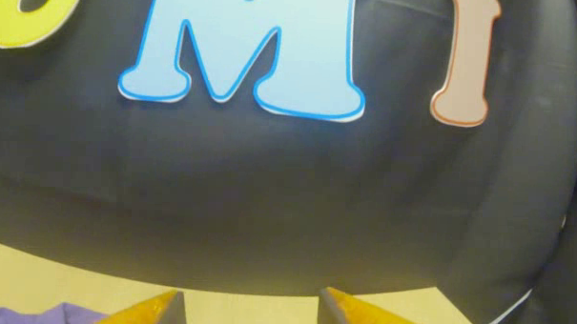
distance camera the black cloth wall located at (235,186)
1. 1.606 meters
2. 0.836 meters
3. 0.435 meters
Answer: 3.
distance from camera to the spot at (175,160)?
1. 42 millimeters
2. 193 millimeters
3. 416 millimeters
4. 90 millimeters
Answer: 3.
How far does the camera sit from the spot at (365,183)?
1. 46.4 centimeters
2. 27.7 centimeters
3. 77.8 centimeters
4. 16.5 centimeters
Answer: 1.
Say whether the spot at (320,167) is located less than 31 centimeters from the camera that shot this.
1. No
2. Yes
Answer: 1.
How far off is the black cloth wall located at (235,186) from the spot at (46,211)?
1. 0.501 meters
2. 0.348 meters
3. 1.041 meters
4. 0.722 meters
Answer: 2.
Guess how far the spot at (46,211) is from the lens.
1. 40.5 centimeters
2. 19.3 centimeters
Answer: 1.
